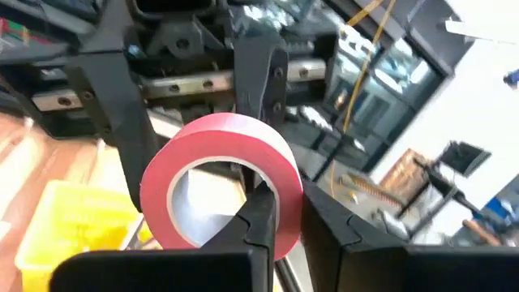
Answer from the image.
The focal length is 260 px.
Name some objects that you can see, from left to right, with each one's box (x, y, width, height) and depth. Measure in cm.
yellow plastic bin: [15, 181, 124, 111], 29.4 cm
black monitor: [440, 141, 51, 37], 285.0 cm

